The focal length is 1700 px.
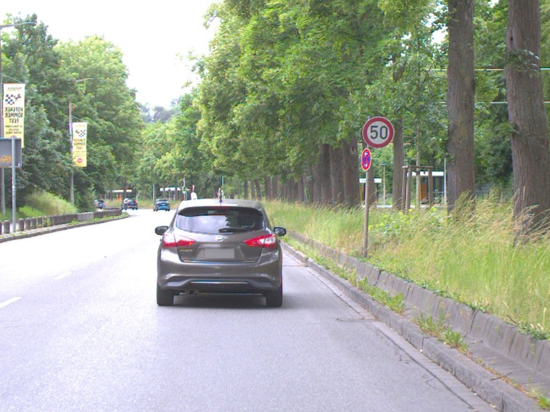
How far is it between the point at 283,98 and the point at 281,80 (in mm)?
5547

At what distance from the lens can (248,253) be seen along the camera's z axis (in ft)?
74.0

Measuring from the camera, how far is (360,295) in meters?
26.7

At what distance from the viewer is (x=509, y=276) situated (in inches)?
674

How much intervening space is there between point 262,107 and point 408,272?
109 feet

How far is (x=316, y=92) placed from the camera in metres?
54.0

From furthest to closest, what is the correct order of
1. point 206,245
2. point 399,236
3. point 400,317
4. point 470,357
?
point 399,236
point 206,245
point 400,317
point 470,357

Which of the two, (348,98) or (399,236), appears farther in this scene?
(348,98)

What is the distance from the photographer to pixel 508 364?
14.3 m

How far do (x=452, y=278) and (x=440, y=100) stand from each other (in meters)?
17.8

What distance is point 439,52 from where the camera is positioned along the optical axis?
4159 cm

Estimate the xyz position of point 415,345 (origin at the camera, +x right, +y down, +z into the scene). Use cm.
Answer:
(148, 146, 1783)

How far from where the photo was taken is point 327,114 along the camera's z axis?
58228mm

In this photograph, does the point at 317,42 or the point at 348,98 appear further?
the point at 348,98

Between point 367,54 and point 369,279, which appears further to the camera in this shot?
point 367,54

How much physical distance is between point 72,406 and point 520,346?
13.9ft

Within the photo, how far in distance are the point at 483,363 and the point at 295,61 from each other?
3907cm

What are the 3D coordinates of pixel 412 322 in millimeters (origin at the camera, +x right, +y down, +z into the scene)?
(1571, 1320, 19374)

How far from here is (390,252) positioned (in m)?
31.0

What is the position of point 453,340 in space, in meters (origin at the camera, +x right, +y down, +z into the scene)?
(1.76, 1.32, 16.77)

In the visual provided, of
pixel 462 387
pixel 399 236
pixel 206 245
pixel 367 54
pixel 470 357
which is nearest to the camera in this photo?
pixel 462 387

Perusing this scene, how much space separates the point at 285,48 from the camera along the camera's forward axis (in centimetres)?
5822

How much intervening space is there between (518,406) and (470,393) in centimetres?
162
